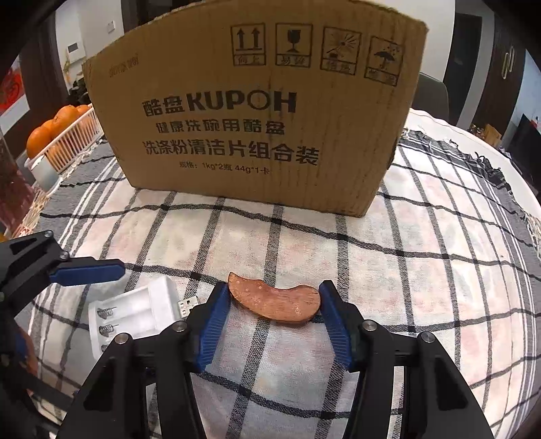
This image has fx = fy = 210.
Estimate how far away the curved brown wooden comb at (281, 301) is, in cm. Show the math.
Actual size ≈ 5.0 cm
Edge pixels: (231, 292), (319, 308)
Size in pixels = √((319 − 231)² + (308 − 292)²) = 89 px
Distance = focal length × actual size / size in pixels = 210 × 5.0 / 89 = 11.8 cm
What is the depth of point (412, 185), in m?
0.189
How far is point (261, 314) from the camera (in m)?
0.110
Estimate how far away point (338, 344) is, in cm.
7.7
